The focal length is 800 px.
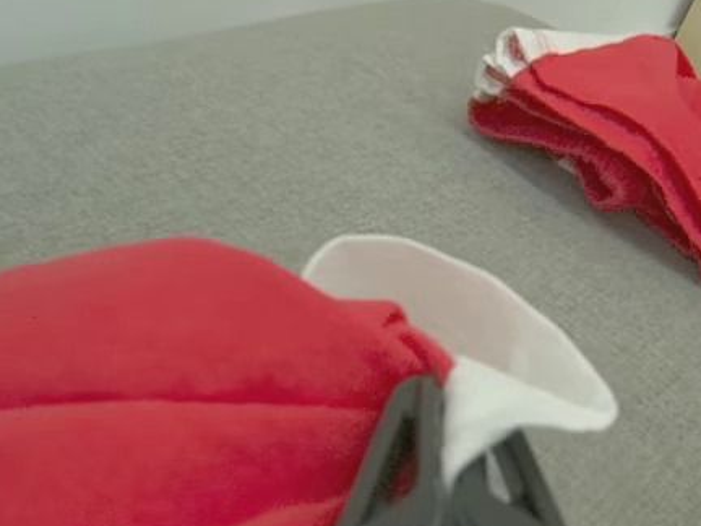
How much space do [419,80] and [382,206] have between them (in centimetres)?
12.8

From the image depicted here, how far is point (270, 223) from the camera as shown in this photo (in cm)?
31.1

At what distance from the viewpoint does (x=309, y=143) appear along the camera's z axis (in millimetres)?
369

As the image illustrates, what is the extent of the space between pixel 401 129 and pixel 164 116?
111 mm

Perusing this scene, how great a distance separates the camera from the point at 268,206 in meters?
0.321

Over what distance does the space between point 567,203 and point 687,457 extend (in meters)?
0.146

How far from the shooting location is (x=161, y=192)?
31.7 cm

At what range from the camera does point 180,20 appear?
2.144ft

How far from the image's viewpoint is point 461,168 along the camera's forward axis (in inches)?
14.81

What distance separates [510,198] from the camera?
1.194ft

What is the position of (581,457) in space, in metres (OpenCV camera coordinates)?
(0.073, 0.062, 0.249)

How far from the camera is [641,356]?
0.971 ft

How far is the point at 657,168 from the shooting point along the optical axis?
0.326m

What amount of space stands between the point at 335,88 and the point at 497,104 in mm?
83

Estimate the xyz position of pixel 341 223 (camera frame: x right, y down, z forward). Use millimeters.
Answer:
(-4, -16, 320)

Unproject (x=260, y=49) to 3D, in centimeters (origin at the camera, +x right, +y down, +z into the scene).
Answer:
(-4.7, -11.2, 43.0)

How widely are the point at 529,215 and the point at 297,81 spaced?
139mm
